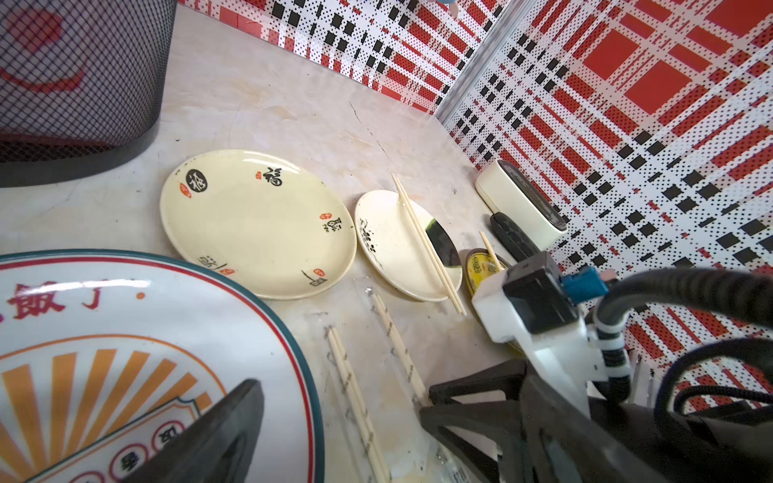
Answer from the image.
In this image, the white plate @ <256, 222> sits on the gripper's left.
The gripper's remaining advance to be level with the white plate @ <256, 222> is 6in.
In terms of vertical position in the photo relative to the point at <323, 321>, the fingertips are further down.
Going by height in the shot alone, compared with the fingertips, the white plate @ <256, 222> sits higher.
